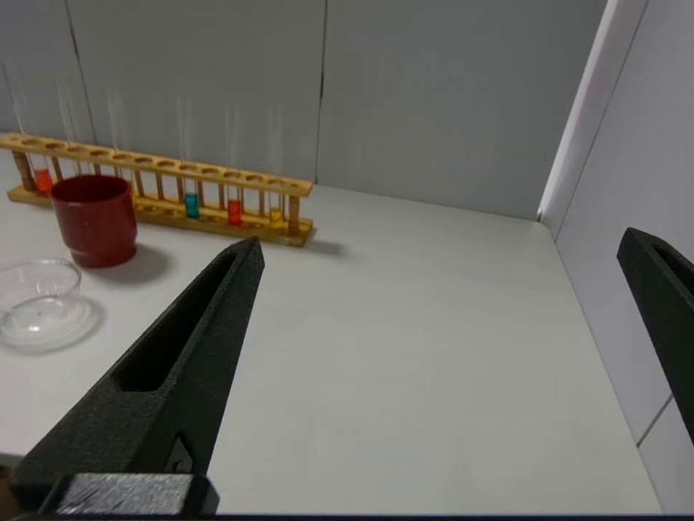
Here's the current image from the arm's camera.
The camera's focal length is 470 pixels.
As the crow flies, the red cup seen at (93,207) to the wooden rack seen at (138,167) is 4.7 in.
The true length of the red cup seen at (93,207), not its pixel size, is 4.4 in.
